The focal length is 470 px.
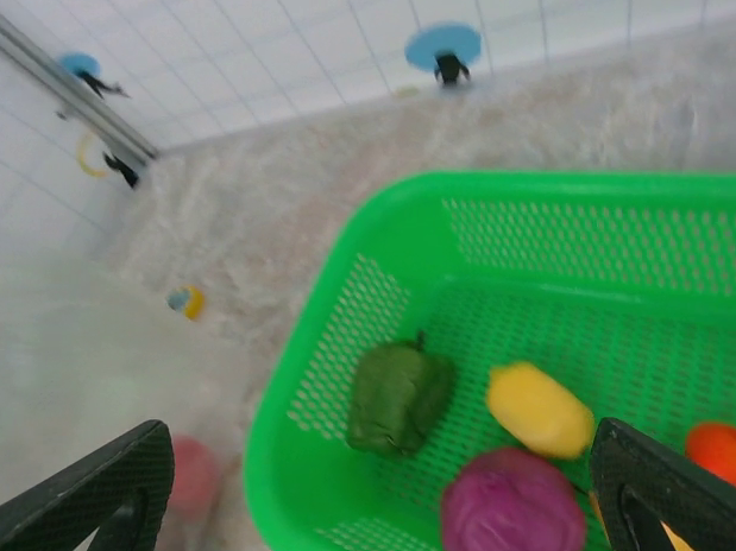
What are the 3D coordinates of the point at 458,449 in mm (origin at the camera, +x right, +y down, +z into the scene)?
(64, 123, 327)

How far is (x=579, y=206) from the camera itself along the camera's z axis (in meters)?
0.287

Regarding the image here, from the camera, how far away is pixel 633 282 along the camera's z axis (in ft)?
1.029

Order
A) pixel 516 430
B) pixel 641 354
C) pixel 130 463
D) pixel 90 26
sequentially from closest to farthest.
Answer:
pixel 130 463 → pixel 516 430 → pixel 641 354 → pixel 90 26

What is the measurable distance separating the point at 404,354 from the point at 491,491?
0.099 metres

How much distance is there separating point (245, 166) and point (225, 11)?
190 mm

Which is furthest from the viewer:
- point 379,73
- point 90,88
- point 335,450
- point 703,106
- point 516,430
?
point 90,88

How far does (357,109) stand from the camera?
60.7cm

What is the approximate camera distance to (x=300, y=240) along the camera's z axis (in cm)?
51.8

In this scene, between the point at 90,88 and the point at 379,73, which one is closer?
the point at 379,73

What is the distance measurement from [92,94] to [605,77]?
0.737 m

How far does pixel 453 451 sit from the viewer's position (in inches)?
12.95

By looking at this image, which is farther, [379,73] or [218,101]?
[218,101]

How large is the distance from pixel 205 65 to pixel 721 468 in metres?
0.687

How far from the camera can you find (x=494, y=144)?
45.8cm

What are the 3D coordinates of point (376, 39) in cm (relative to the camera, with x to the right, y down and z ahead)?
(1.0, -27.3, 53.6)

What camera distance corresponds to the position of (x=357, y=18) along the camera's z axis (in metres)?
0.517

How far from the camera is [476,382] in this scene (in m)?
0.346

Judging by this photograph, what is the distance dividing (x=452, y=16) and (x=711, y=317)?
38.2 centimetres

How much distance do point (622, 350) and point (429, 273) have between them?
154mm

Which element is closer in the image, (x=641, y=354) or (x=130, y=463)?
(x=130, y=463)

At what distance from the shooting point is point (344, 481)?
1.090ft

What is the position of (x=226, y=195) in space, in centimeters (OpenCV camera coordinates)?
(-19.2, -10.9, 63.1)
